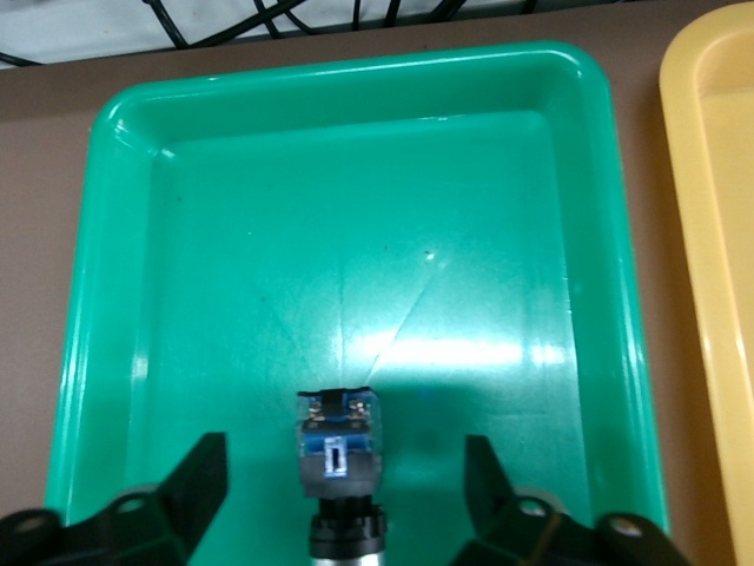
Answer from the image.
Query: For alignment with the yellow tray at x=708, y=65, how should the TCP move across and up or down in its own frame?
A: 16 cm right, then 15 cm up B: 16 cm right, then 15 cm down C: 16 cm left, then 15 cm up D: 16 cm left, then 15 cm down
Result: A
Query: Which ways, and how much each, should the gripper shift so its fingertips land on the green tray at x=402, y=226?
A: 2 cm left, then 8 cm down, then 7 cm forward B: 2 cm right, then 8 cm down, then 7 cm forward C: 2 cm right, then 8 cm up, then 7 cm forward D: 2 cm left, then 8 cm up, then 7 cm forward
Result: C
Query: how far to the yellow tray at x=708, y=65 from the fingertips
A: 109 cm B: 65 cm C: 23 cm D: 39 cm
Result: C
